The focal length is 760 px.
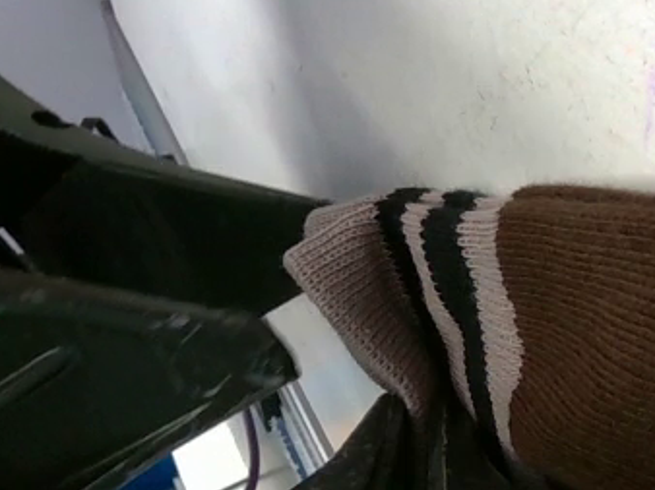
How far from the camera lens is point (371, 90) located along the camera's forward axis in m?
0.149

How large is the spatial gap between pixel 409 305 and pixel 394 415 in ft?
0.066

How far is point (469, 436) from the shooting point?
0.369 ft

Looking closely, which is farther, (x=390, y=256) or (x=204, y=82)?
(x=204, y=82)

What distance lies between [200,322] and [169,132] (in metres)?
0.418

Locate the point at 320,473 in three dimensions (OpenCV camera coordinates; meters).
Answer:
(-0.001, 0.030, 0.100)

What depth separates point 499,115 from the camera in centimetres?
10.4

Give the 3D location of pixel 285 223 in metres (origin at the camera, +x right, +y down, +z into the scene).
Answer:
(-0.008, -0.004, 0.168)

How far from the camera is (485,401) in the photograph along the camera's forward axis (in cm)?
11.3

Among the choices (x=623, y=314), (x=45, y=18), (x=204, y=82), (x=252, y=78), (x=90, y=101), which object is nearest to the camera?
(x=623, y=314)

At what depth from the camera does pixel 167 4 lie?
355 mm

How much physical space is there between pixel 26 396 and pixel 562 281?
100 millimetres

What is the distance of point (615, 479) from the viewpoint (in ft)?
0.272

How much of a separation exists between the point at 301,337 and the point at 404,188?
0.165 metres

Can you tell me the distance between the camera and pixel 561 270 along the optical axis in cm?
8.6

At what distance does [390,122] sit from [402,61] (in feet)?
0.052

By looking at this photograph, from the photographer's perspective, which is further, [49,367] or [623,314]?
[49,367]

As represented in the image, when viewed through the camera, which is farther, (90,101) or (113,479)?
(90,101)

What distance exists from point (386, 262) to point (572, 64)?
5.8 centimetres

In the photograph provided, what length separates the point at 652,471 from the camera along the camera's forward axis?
76mm

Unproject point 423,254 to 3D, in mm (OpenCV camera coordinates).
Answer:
(15, 2, 121)

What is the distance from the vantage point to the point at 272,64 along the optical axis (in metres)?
0.215

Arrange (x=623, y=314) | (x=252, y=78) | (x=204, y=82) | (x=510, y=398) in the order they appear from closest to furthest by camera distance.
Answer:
1. (x=623, y=314)
2. (x=510, y=398)
3. (x=252, y=78)
4. (x=204, y=82)
